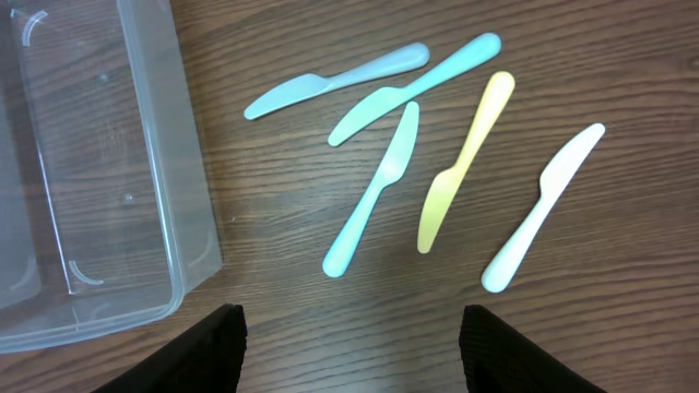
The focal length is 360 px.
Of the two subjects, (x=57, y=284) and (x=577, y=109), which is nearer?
(x=577, y=109)

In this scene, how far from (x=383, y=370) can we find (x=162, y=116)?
286 mm

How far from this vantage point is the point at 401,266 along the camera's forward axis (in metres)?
0.322

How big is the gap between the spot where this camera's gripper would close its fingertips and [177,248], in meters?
0.184

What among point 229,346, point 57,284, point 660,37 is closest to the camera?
point 229,346

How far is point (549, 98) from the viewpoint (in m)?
0.310

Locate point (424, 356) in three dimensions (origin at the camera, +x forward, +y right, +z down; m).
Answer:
(0.322, 0.071, 0.147)

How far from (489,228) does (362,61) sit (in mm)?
190

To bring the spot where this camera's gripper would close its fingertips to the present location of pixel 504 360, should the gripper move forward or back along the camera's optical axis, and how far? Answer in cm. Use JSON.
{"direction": "back", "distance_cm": 2.6}

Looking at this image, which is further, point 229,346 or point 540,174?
point 540,174

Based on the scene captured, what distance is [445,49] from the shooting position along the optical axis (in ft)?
1.037

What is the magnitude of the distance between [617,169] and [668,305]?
0.125 metres

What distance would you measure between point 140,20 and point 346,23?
0.549 feet

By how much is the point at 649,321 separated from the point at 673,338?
0.024 m

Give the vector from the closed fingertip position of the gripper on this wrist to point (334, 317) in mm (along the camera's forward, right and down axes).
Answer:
(233, -11, 78)

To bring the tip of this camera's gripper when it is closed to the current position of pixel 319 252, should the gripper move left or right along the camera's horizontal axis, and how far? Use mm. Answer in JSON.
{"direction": "left", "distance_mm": 25}

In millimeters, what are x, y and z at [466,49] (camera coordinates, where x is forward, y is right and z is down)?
(311, 106, -128)

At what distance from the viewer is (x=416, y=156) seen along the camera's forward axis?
0.320 metres

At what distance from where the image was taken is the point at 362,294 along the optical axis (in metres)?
0.325

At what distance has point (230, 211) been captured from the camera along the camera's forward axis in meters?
0.334

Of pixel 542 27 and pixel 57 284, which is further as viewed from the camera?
pixel 57 284

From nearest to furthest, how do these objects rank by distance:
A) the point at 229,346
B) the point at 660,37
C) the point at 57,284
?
the point at 229,346 → the point at 660,37 → the point at 57,284

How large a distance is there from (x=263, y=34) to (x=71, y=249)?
282 millimetres

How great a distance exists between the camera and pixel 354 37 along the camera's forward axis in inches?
12.69

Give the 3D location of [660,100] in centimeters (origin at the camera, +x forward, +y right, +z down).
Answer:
(30.3, 27.1, -8.1)

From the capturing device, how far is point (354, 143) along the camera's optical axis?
0.324m

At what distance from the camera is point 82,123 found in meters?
0.344
